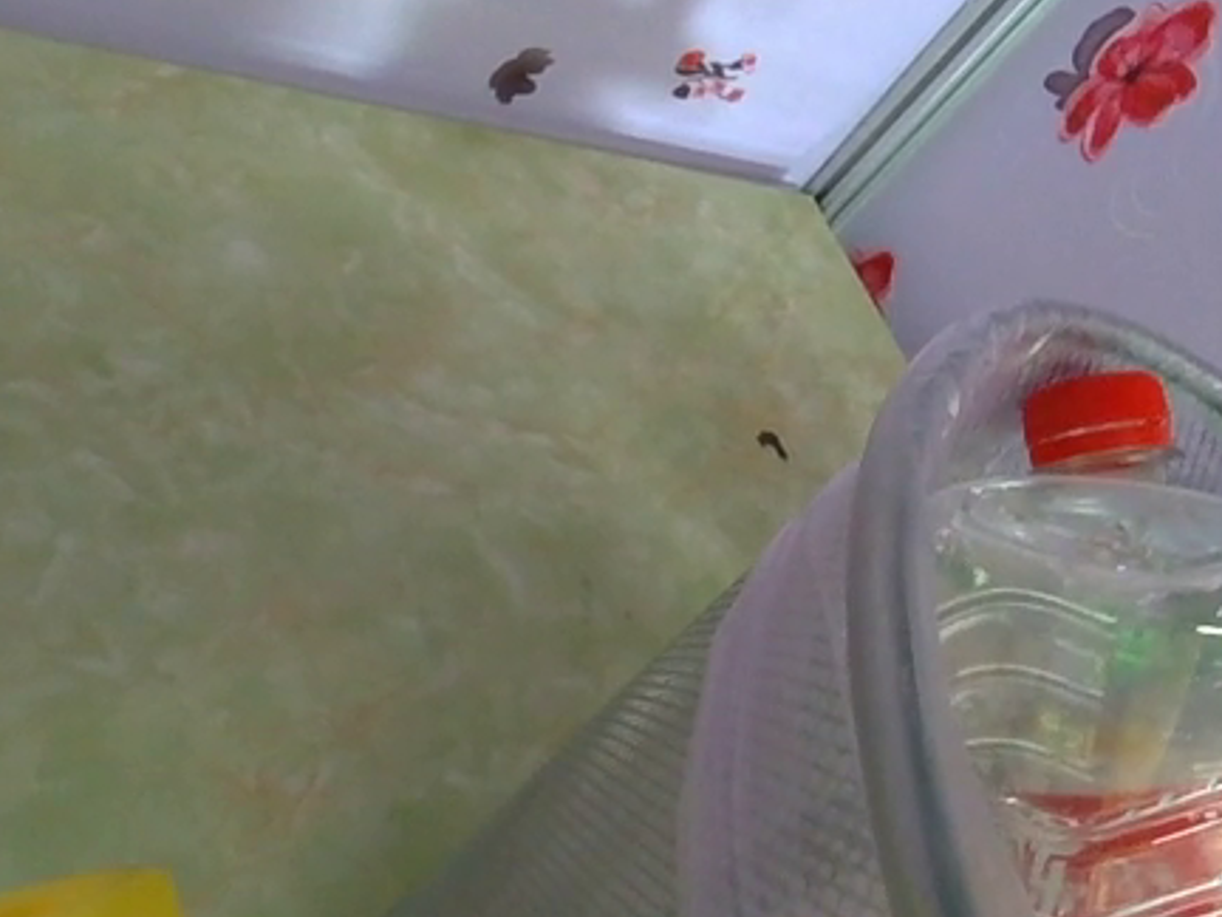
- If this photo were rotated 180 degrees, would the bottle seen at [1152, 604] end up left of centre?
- Yes
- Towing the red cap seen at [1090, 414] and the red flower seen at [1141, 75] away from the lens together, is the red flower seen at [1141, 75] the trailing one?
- No
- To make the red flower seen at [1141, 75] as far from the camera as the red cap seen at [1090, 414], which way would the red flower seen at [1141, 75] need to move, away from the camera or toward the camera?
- Toward the camera
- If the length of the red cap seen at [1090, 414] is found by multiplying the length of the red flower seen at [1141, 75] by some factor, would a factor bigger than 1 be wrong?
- Yes
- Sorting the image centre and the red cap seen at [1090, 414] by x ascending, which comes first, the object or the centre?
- The centre
